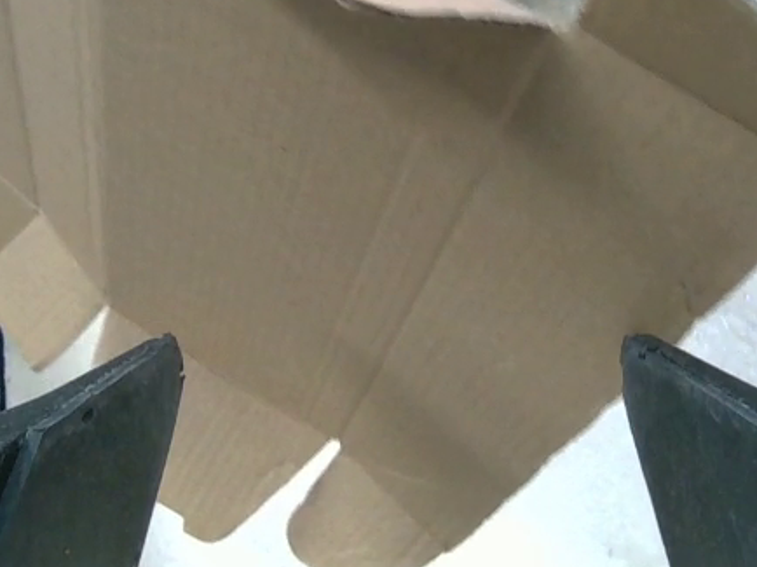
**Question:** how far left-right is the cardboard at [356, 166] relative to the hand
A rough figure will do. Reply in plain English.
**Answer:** Probably 1 cm left.

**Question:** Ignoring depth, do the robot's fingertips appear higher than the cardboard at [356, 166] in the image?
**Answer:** No.

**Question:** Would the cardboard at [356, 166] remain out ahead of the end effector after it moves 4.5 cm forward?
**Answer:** No

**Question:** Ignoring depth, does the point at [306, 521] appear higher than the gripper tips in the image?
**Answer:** No.

